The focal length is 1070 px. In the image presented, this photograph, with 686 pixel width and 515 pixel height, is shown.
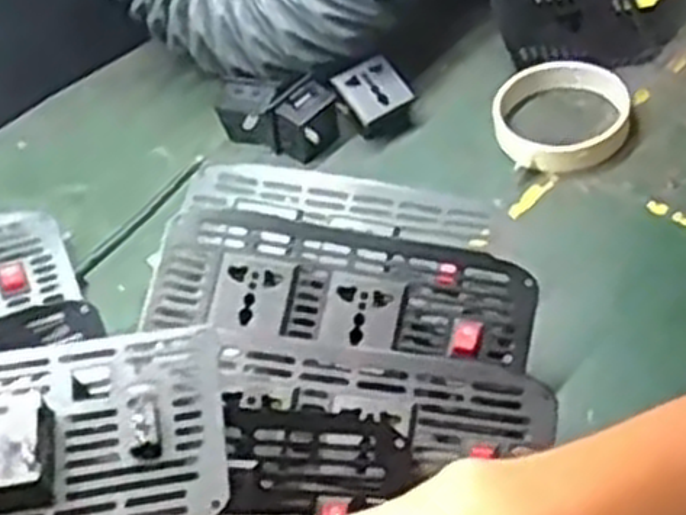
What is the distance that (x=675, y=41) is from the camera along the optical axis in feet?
2.26

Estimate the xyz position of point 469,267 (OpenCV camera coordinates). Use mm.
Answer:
(63, 5, 529)

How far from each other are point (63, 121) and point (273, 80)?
163mm

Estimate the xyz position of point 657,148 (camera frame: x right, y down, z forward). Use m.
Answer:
(0.189, -0.065, 0.623)

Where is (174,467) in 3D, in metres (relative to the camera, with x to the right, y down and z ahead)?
(-0.067, 0.084, 0.446)

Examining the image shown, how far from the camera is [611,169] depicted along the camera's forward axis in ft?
2.03

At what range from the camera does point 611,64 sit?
69.5cm

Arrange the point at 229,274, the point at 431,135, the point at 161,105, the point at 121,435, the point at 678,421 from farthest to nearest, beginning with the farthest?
the point at 161,105 → the point at 431,135 → the point at 229,274 → the point at 121,435 → the point at 678,421

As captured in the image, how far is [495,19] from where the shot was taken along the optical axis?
0.70 m

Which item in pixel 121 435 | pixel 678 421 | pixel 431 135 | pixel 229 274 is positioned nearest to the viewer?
pixel 678 421

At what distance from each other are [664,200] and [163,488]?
323 millimetres

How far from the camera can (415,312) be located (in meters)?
0.53

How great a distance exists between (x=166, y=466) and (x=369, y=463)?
0.08 m

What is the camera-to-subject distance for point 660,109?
643 millimetres

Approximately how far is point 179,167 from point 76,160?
2.98 inches

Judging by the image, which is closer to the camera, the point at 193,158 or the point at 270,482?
the point at 270,482

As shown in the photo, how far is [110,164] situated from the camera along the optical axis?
70.8 cm

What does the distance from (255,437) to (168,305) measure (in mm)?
109

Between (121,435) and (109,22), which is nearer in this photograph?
(121,435)

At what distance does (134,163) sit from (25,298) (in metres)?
0.13

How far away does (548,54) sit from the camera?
0.68 metres

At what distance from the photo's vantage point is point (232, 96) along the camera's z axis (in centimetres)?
67.8

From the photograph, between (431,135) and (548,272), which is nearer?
(548,272)
